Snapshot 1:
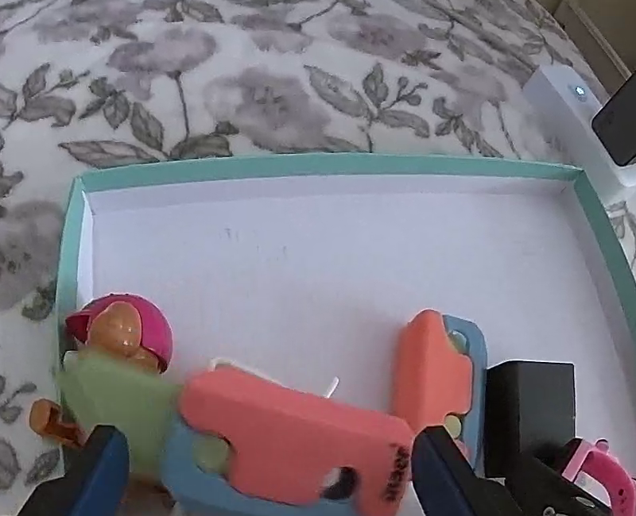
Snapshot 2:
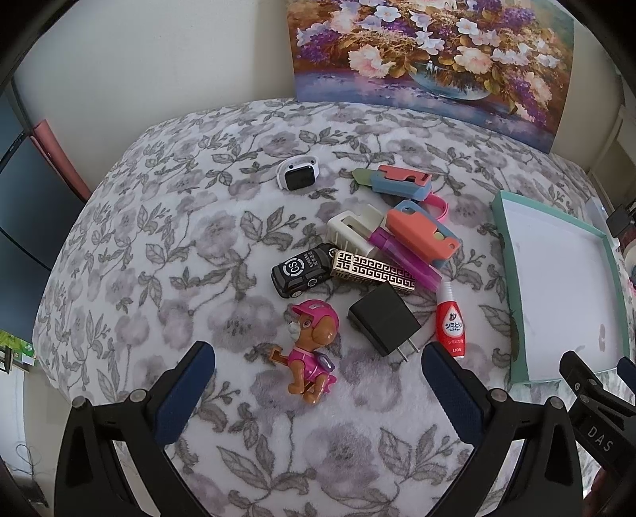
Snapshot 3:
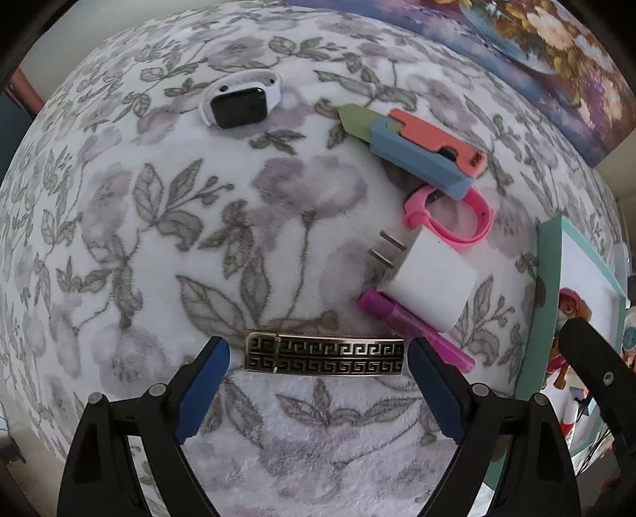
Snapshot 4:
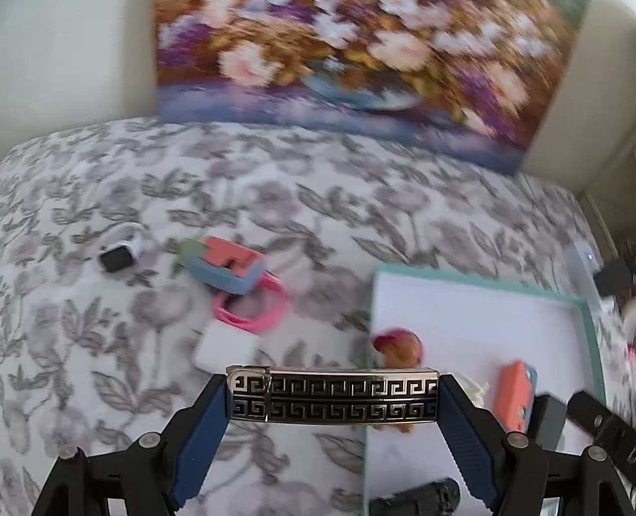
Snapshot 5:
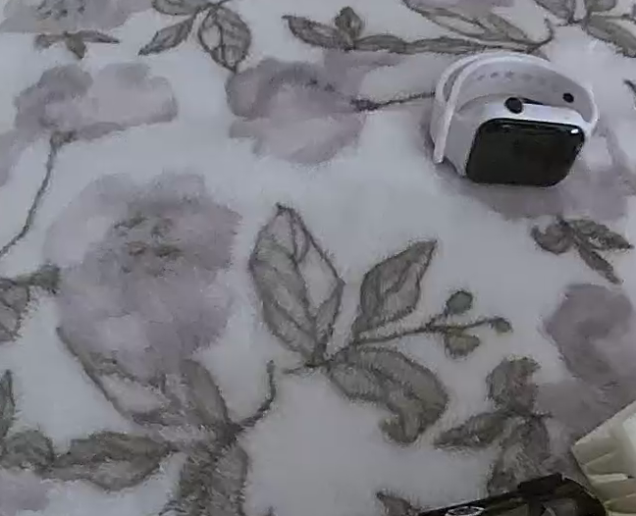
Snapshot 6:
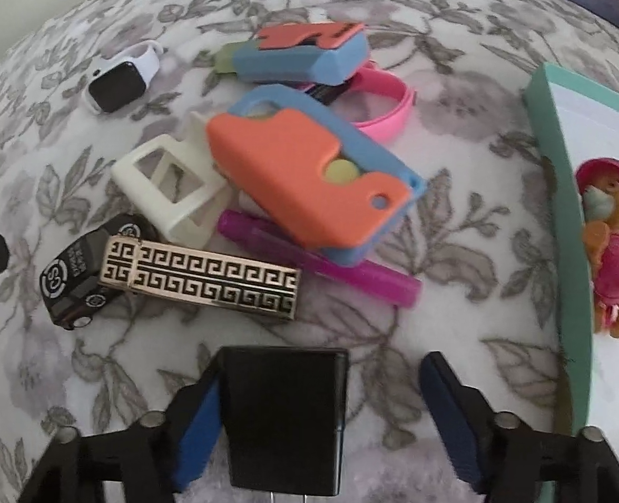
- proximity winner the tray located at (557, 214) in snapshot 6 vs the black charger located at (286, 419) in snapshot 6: black charger
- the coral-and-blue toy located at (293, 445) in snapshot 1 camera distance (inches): 5
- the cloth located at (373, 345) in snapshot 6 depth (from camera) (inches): 5
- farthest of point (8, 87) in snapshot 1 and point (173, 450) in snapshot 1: point (8, 87) in snapshot 1
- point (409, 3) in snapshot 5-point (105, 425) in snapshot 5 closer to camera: point (105, 425) in snapshot 5
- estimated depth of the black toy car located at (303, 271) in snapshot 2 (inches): 9
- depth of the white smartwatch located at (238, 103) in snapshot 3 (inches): 5
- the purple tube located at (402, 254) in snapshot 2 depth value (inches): 8
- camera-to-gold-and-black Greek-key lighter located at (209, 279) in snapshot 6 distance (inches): 5
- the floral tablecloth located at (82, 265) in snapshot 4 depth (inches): 11
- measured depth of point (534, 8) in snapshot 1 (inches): 18
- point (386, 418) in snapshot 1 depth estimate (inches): 5
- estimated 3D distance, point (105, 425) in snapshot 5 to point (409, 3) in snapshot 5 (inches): 8
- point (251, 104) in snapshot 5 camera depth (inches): 8
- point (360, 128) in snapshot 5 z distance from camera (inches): 8
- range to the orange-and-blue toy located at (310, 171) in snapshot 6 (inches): 4
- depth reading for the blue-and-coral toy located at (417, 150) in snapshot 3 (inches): 5
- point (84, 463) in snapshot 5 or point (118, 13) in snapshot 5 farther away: point (118, 13) in snapshot 5
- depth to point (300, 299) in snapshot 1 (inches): 9
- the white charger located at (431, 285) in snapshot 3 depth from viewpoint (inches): 4
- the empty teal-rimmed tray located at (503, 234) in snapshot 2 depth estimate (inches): 9
